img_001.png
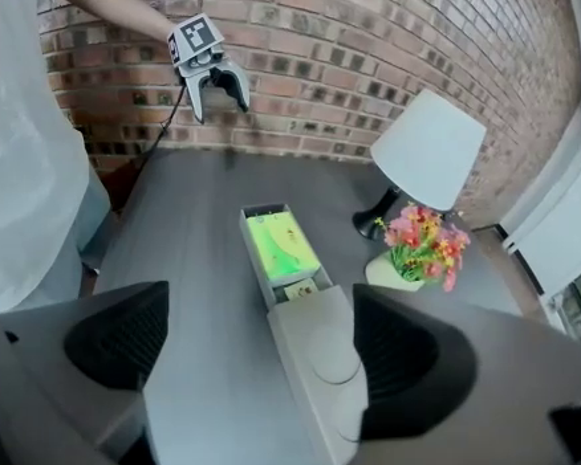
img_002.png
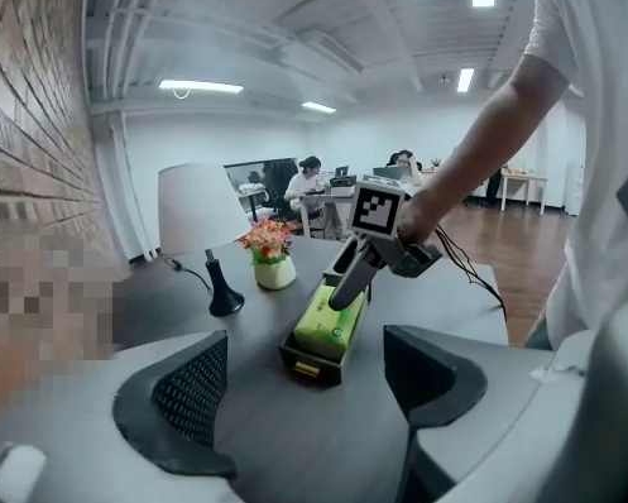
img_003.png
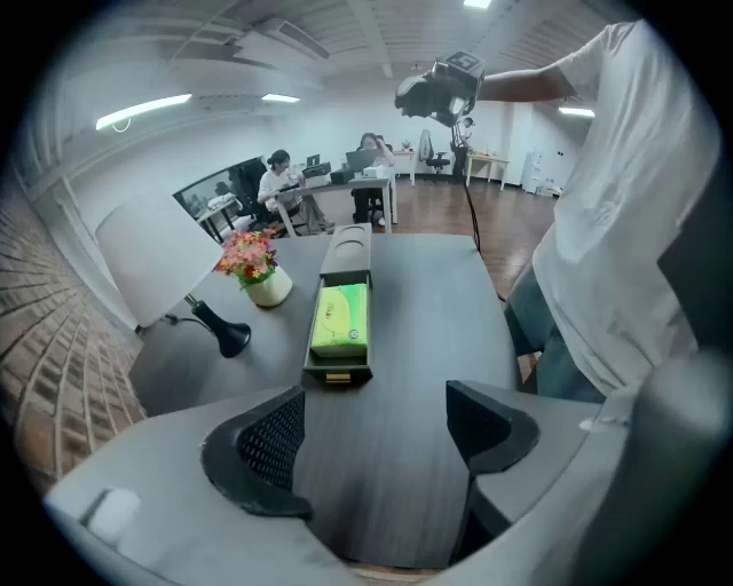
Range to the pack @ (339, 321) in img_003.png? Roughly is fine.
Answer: 291 millimeters
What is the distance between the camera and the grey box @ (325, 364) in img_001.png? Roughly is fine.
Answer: 270 millimeters
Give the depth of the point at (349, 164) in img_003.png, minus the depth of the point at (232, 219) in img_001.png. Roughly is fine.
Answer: 875 millimeters
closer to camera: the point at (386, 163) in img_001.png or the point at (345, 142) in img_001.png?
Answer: the point at (386, 163) in img_001.png
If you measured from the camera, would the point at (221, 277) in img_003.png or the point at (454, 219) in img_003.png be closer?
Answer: the point at (221, 277) in img_003.png
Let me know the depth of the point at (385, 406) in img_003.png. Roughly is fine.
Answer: 249 millimeters
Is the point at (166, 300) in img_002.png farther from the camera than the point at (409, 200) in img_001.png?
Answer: nope
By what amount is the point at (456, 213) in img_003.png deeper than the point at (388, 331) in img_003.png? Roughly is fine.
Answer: 1976 millimeters
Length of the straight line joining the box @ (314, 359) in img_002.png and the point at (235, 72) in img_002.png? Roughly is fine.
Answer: 3560 millimeters
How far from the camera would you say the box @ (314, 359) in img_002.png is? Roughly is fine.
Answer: 285 millimeters
